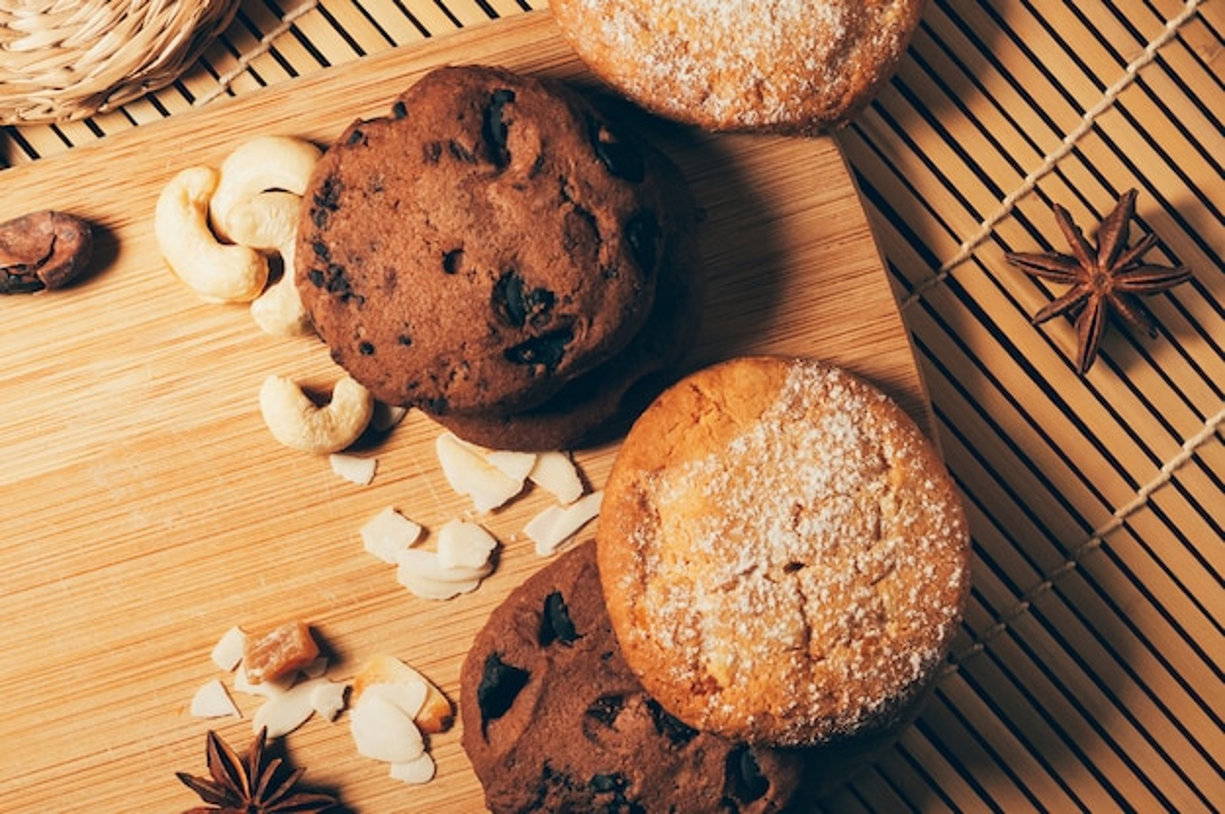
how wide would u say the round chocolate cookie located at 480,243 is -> 6.1 cm
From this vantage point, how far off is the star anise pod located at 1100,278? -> 31.2 cm
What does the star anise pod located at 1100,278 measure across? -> 2.9 cm
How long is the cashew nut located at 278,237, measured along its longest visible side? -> 2.4 cm
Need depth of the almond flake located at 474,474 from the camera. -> 30.3 cm
